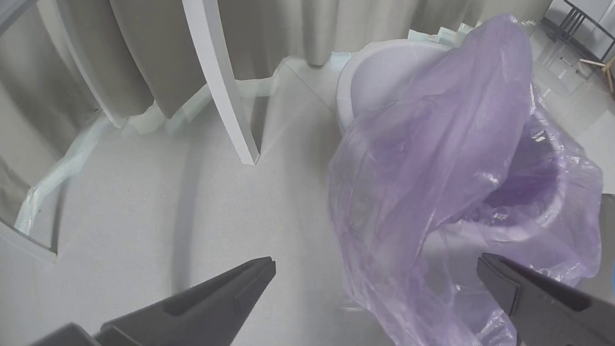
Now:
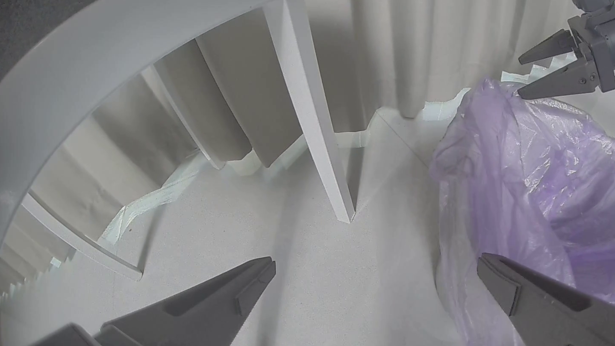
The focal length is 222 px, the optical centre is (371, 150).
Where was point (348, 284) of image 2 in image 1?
[256, 223]
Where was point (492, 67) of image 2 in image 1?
[400, 23]
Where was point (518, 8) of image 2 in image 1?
out of view
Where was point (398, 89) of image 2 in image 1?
[303, 36]
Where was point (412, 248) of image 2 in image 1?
[317, 183]
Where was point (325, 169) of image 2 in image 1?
[222, 100]
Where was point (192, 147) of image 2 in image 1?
[93, 108]
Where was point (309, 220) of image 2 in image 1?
[214, 167]
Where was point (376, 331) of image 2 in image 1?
[288, 265]
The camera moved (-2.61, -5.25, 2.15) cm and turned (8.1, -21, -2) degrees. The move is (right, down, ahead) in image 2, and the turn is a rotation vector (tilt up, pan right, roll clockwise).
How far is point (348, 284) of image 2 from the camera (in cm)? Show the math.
Match in image 1: (256, 223)
Lens distortion: too large to triangulate
Estimated depth ~ 30.8 cm
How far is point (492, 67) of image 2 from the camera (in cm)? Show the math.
Match in image 1: (400, 23)
Lens distortion: too large to triangulate
Estimated depth ~ 55.9 cm
